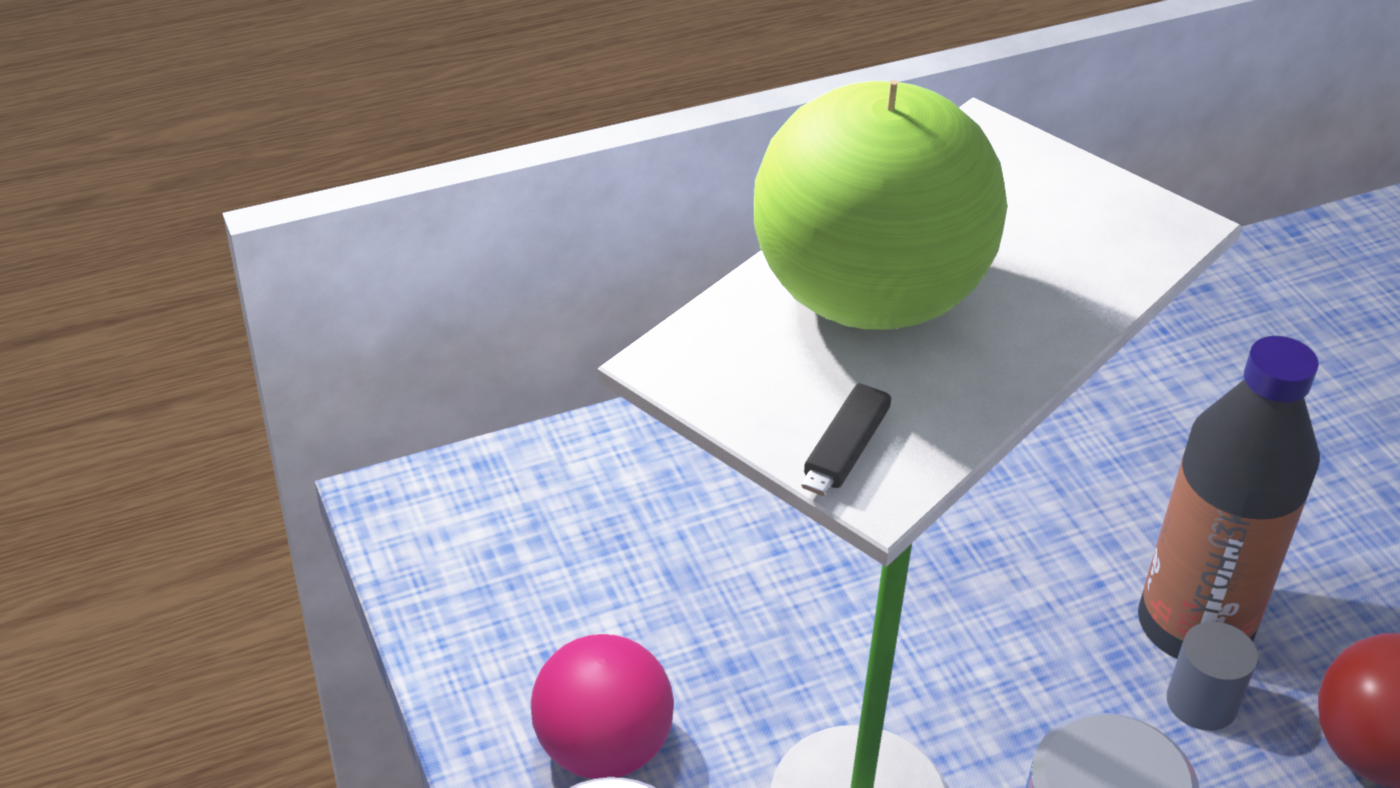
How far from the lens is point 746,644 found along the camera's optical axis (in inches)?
35.87

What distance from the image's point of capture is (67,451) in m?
1.94

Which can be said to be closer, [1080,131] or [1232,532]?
[1232,532]

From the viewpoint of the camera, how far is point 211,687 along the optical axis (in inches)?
67.83

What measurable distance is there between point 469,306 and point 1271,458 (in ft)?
1.54

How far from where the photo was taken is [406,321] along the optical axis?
1048 mm

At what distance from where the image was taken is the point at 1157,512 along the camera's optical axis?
984 mm

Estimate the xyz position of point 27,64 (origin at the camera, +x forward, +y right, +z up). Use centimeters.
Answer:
(247.4, -92.1, 45.1)

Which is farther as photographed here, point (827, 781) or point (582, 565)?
point (582, 565)

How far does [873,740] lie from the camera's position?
798mm

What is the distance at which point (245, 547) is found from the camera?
185.2 cm

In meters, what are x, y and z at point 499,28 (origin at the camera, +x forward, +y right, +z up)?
(2.569, -0.285, 0.520)

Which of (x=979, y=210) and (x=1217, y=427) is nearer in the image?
(x=979, y=210)

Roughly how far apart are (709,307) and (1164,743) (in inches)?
10.72

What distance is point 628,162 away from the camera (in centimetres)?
103.7

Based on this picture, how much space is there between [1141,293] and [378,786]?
86.6cm

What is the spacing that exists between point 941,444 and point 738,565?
38.8cm
